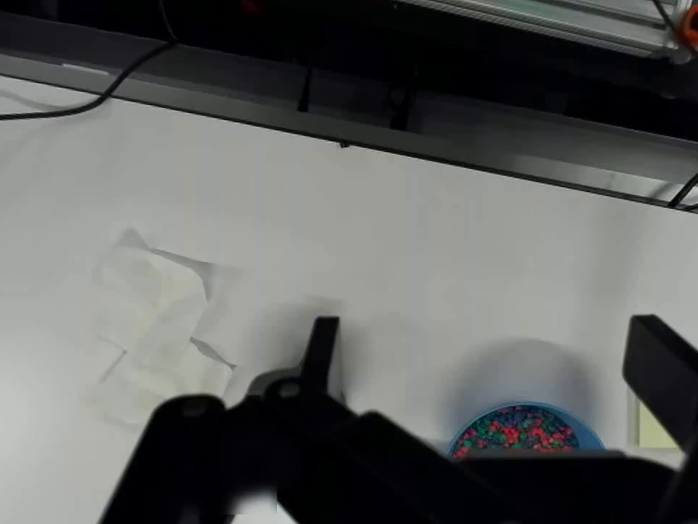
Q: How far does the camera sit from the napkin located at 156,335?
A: Depth: 628 millimeters.
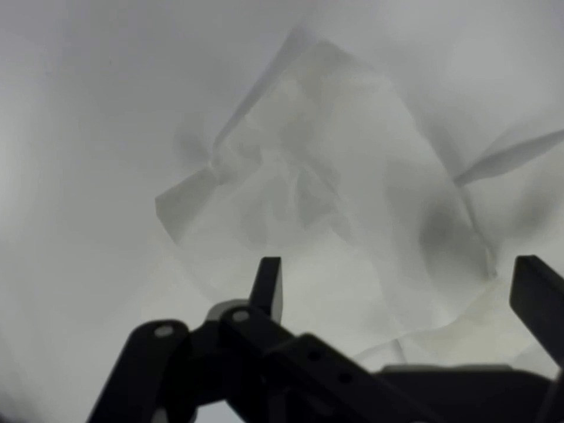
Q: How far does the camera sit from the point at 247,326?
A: Depth: 111 millimeters.
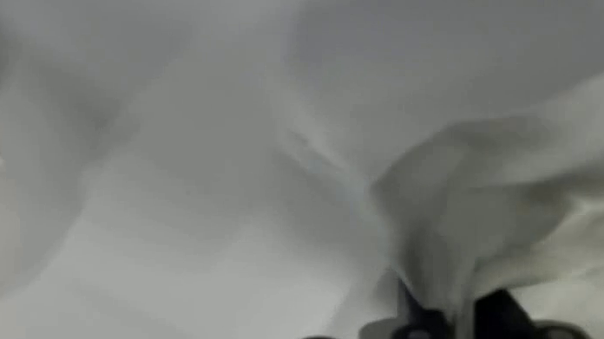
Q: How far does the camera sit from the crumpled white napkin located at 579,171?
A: Depth: 144 millimeters.
